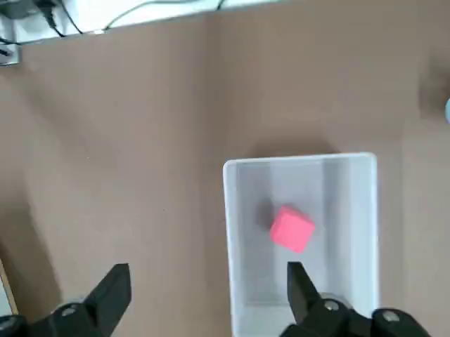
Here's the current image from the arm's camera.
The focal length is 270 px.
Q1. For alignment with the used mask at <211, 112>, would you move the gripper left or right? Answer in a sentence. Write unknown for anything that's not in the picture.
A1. unknown

